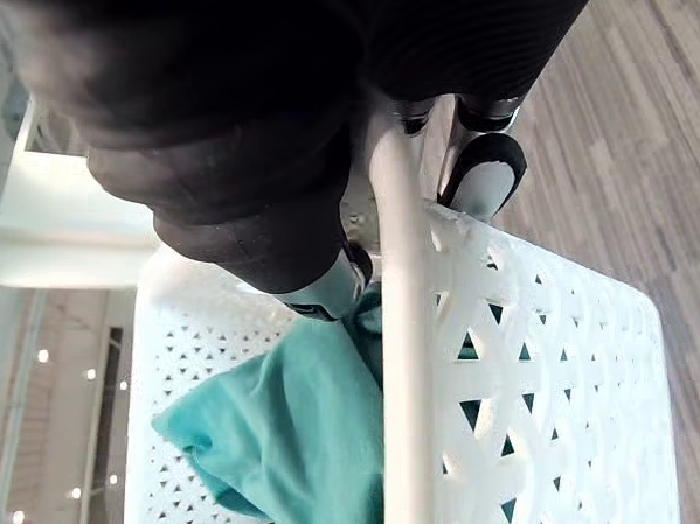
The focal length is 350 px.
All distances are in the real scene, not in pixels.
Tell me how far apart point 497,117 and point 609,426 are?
0.10 metres

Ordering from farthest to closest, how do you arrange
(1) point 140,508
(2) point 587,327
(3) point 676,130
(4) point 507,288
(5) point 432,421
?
(3) point 676,130
(1) point 140,508
(2) point 587,327
(4) point 507,288
(5) point 432,421

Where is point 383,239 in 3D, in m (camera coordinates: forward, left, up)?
(0.067, -0.006, 0.004)

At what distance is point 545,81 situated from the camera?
99.0 cm

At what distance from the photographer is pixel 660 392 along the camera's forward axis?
15.6 centimetres

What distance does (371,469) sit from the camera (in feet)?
0.39

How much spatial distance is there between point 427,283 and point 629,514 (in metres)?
0.12

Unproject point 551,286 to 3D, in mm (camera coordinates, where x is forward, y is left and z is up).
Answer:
(109, -61, -8)

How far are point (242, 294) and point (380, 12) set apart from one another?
0.622 feet

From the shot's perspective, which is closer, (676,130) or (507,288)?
(507,288)

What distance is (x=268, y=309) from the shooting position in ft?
0.75

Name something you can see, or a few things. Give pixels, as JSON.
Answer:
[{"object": "teal cloth", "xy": [290, 445]}]

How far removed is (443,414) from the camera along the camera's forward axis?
0.220ft

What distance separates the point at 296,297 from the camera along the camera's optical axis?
0.09 meters

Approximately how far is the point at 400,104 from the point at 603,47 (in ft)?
3.40

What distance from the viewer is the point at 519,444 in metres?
0.08

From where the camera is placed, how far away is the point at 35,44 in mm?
38

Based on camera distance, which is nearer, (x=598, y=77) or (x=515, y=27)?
(x=515, y=27)
